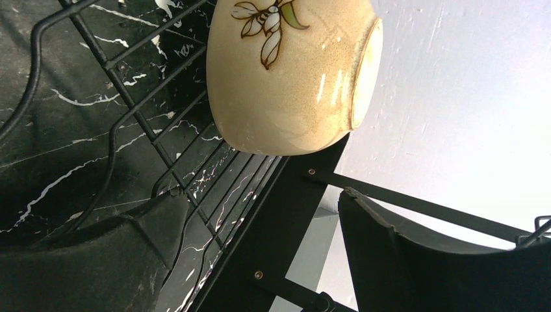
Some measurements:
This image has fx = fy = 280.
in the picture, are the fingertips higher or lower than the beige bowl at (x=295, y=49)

In the picture, the fingertips appear lower than the beige bowl at (x=295, y=49).

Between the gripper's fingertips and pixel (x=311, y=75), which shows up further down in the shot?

In the shot, the gripper's fingertips appear further down.

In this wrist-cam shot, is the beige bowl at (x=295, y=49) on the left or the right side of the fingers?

Right, I think.

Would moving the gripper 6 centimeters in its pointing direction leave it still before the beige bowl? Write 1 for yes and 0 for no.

0

